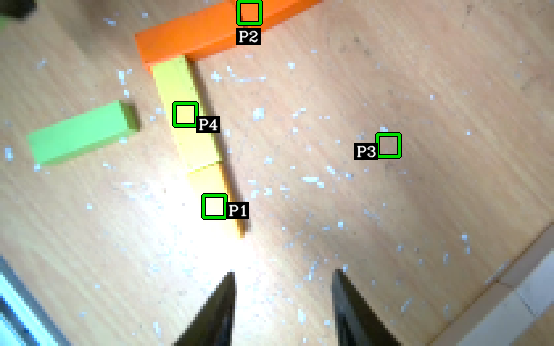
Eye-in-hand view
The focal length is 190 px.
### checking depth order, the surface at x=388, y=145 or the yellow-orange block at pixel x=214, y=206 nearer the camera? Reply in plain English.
Of the surface at x=388, y=145 and the yellow-orange block at pixel x=214, y=206, nearest the camera position is the yellow-orange block at pixel x=214, y=206.

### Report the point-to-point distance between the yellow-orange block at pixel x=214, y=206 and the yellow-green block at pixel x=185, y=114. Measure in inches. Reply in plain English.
Measured in 3D, the distance from the yellow-orange block at pixel x=214, y=206 to the yellow-green block at pixel x=185, y=114 is 2.9 in.

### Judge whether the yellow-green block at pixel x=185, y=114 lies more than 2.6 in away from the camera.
Yes.

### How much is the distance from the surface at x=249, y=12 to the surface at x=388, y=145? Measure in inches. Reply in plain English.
The surface at x=388, y=145 lies at a distance from the surface at x=249, y=12 of about 6.5 in.

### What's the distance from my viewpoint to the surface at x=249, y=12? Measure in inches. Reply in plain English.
The z-distance from the camera to the surface at x=249, y=12 is 6.6 in.

